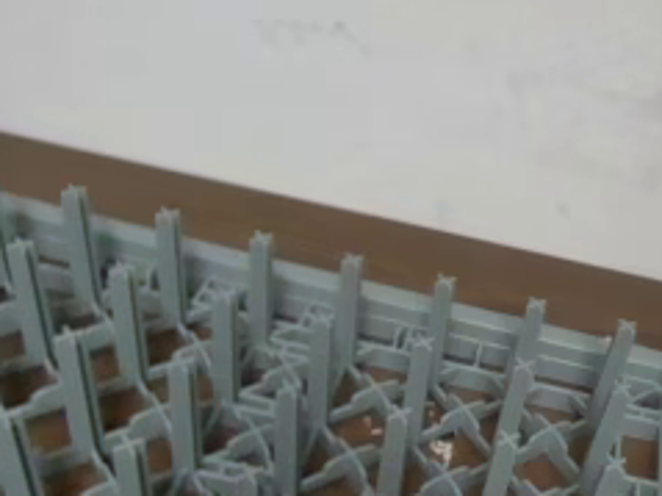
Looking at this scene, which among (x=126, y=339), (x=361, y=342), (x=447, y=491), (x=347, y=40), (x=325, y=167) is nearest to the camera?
(x=447, y=491)

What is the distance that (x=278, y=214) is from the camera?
0.706 meters

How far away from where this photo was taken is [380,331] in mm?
586

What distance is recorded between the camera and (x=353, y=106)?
0.668m

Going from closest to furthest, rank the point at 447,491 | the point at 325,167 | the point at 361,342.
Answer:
the point at 447,491
the point at 361,342
the point at 325,167

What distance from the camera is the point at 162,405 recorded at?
0.517m

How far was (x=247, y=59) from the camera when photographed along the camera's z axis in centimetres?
67.3

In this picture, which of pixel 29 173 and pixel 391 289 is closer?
pixel 391 289

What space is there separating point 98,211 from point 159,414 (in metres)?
0.228

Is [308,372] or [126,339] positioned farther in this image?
[126,339]

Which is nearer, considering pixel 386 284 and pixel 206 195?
pixel 386 284

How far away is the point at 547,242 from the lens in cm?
68.3

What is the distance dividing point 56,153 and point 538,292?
0.374 m

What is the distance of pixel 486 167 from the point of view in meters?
0.663

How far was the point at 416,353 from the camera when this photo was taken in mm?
493

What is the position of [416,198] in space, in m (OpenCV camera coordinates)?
(0.067, -0.038, 0.695)

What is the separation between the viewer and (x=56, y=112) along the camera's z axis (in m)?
0.746

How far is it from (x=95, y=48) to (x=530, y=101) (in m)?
0.308

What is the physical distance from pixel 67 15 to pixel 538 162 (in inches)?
13.33

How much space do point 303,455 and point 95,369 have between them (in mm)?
130

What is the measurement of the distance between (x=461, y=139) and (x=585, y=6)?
131mm

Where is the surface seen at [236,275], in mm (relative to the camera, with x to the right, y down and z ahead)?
(-56, 18, 599)

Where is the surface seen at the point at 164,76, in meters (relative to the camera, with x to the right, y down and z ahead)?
(-0.111, -0.119, 0.699)
